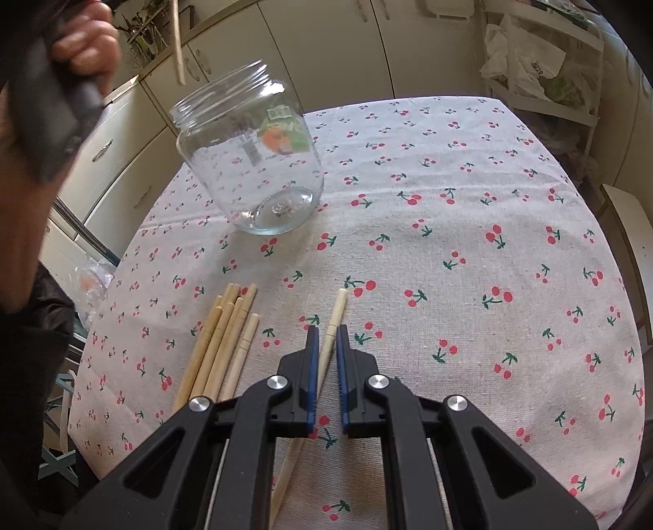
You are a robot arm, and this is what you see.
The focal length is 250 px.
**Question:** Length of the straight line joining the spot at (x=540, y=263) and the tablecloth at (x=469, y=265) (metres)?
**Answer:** approximately 0.050 m

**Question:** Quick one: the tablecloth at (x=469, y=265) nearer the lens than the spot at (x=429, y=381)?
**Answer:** no

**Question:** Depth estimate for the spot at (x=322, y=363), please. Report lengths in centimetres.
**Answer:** approximately 12.5 cm

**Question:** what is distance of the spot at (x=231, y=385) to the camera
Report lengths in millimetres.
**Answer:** approximately 129 mm

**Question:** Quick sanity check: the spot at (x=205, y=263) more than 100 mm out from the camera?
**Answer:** yes

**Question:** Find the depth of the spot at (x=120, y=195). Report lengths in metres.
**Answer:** approximately 0.813 m

